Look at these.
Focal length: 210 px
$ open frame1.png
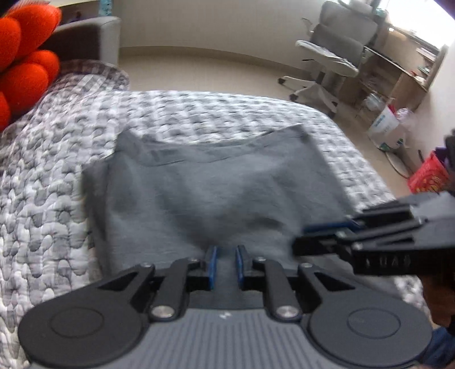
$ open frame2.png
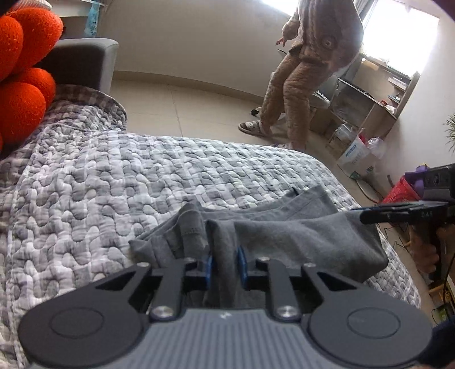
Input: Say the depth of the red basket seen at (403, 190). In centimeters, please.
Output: 124.3 centimetres
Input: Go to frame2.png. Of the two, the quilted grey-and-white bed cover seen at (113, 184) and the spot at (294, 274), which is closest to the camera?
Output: The spot at (294, 274)
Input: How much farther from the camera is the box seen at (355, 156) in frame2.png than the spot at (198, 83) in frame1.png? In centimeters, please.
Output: 27.1 centimetres
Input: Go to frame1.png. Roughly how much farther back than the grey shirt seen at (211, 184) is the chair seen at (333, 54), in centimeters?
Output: 95.7 centimetres
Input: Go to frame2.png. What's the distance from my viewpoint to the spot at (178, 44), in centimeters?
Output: 150.7 centimetres
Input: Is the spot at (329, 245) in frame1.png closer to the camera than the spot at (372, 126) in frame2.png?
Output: Yes
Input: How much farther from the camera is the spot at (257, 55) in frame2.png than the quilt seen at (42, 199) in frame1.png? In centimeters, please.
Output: 160.4 centimetres
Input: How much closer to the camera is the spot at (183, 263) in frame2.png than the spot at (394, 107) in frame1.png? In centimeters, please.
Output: 112.3 centimetres
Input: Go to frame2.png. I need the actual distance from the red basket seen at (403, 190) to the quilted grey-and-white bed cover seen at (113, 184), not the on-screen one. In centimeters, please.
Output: 185.5 centimetres
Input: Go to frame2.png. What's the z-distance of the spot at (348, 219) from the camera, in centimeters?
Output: 24.2 centimetres
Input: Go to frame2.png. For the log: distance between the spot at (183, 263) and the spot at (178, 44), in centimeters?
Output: 205.1 centimetres
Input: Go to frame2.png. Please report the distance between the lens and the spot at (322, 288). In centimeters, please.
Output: 7.0 centimetres
